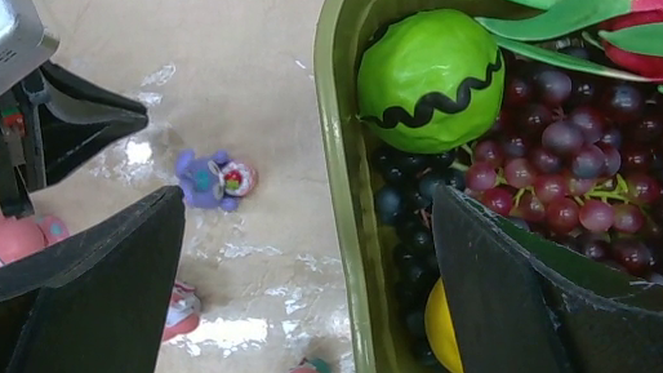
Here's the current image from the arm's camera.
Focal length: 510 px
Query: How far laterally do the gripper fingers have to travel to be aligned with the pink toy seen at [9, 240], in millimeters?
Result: 221 mm to the left or so.
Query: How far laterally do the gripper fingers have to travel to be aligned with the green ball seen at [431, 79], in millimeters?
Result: 61 mm to the right or so.
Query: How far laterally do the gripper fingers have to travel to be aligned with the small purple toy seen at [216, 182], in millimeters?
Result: 65 mm to the left or so.
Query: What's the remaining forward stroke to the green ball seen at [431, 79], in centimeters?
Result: About 10.1 cm.
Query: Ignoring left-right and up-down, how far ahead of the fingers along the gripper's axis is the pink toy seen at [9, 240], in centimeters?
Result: Approximately 9.6 cm.
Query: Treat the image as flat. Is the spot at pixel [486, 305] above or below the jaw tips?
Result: In the image, the spot at pixel [486, 305] is below the jaw tips.
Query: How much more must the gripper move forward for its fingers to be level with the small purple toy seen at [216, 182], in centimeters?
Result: About 12.1 cm.
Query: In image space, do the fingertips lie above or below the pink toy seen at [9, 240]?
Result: The fingertips appear above the pink toy seen at [9, 240] in the picture.
